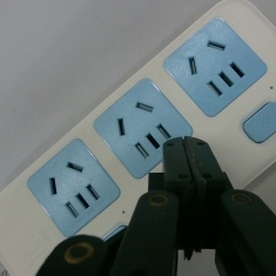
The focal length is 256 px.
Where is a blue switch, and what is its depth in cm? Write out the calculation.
Location: (264, 121)
Opposite edges: (256, 111), (274, 133)
Size in pixels = sqrt((274 - 256)^2 + (133 - 111)^2) = 28 px
Real size: about 1.2 cm
Distance from the camera = focal length * real size / size in pixels = 256 * 1.2 / 28 = 11.0 cm
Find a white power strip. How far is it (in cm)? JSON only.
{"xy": [161, 123], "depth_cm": 11.4}
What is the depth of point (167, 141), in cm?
11.2
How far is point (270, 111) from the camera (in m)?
0.108
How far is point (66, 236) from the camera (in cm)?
11.5
